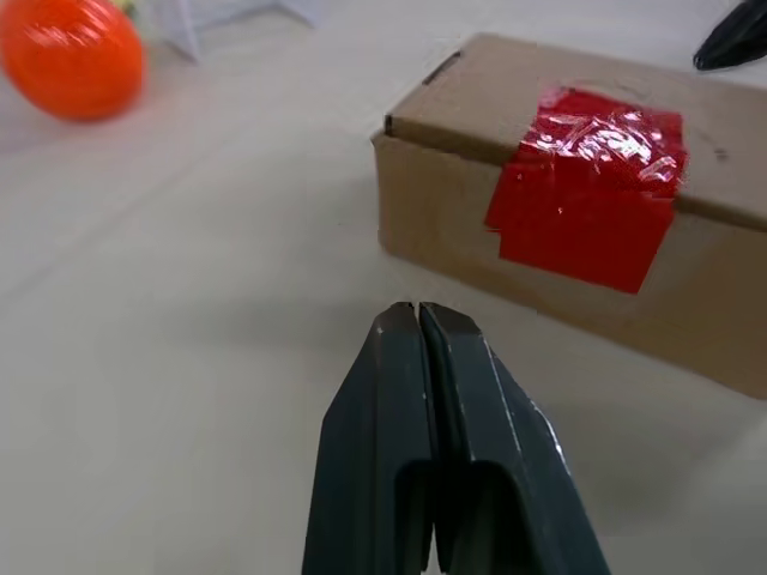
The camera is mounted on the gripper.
The width of the tape seen at (589,185) is 47 mm.
